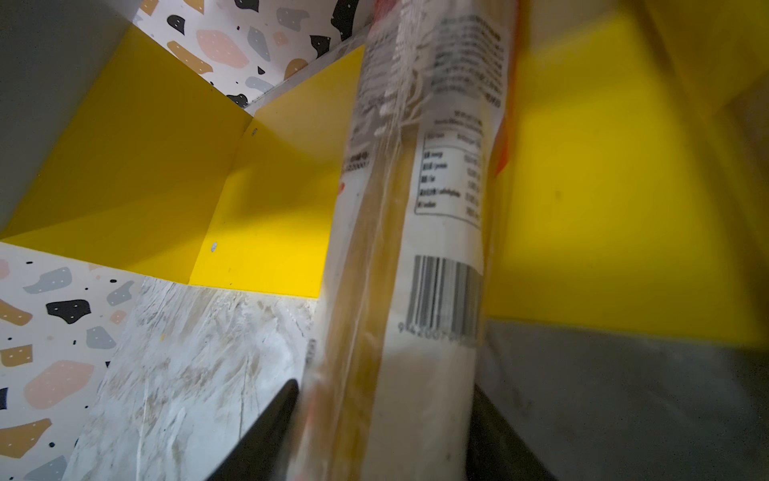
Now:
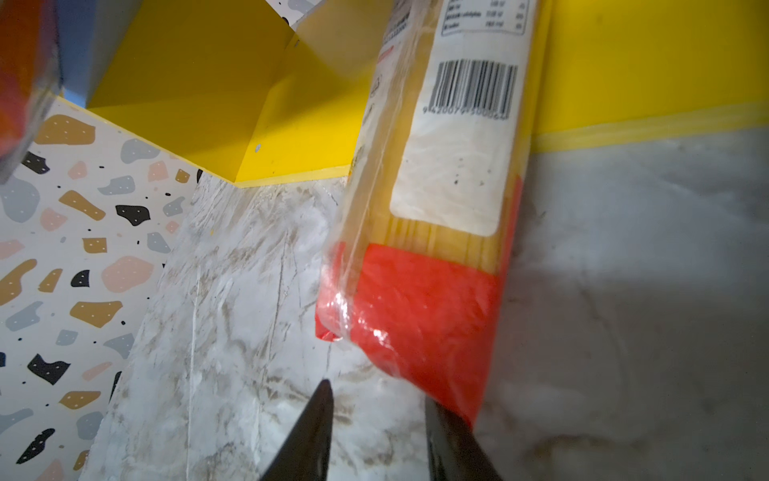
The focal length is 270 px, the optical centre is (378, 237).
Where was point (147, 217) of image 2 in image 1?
[86, 310]
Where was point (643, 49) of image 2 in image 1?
[607, 242]
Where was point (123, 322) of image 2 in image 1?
[51, 444]
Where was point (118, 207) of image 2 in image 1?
[49, 305]
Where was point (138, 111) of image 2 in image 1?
[67, 230]
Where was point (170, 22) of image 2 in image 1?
[109, 128]
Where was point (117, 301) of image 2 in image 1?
[44, 419]
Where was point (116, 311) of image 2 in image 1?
[43, 432]
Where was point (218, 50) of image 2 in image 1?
[166, 148]
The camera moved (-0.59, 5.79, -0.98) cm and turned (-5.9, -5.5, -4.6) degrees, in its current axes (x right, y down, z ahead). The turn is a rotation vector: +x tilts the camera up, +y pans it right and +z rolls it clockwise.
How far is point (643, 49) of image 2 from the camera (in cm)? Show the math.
In image 1: (607, 242)
Lens distortion: small, but non-square pixels can throw off triangulation
Estimated depth ≈ 9.0 cm
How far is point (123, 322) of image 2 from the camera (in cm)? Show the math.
In image 1: (51, 444)
Lens distortion: small, but non-square pixels can throw off triangulation
Estimated depth ≈ 44.1 cm
